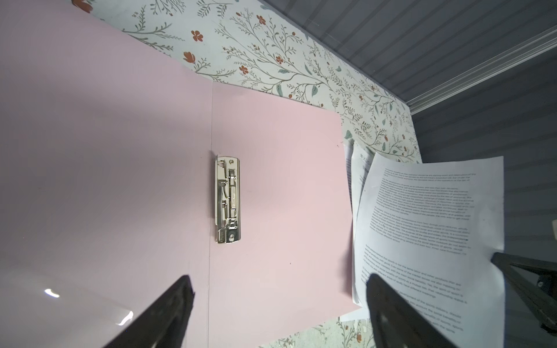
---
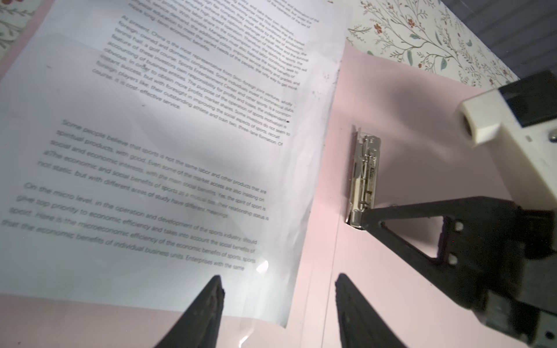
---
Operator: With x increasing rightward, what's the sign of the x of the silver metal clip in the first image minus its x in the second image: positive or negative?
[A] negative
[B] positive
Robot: [A] negative
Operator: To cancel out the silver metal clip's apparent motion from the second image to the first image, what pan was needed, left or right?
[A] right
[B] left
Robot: [B] left
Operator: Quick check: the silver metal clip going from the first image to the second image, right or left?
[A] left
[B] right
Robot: [B] right
